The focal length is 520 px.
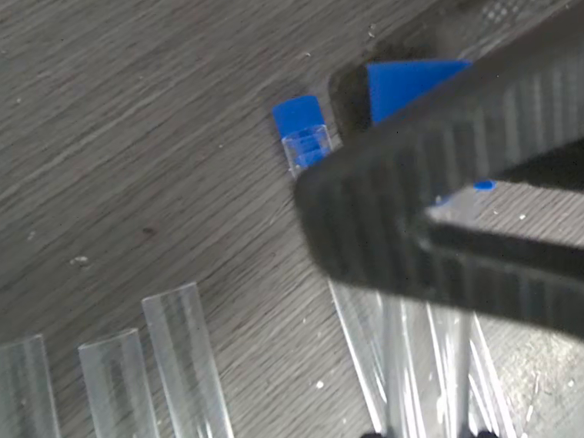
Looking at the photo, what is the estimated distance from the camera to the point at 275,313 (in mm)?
180

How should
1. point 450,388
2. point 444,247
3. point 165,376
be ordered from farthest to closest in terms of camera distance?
point 165,376, point 450,388, point 444,247

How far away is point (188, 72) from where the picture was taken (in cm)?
18.1

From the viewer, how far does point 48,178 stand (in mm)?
179

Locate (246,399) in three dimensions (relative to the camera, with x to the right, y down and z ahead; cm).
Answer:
(-1.2, 5.4, 17.9)

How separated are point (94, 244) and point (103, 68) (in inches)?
2.06

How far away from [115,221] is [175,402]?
56 millimetres

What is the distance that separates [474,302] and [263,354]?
0.12 m

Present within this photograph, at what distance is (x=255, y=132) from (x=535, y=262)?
0.13m

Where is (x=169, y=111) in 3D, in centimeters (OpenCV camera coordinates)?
(-3.8, -3.4, 18.1)

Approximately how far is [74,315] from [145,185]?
0.136ft

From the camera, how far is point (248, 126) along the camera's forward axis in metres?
0.18

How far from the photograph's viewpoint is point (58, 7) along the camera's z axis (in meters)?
0.18

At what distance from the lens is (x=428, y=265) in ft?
0.20

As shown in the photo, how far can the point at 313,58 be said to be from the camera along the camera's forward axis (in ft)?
0.60

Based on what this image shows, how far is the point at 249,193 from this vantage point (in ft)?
0.59

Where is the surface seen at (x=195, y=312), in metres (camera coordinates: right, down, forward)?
(-0.028, 0.027, 0.179)

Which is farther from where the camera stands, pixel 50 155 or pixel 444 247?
pixel 50 155

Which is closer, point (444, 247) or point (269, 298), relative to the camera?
point (444, 247)

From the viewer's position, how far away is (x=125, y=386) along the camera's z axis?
0.18m

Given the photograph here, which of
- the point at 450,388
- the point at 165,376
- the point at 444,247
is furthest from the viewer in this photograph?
the point at 165,376

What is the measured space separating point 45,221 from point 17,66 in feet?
0.15

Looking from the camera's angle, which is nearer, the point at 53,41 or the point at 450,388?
the point at 450,388
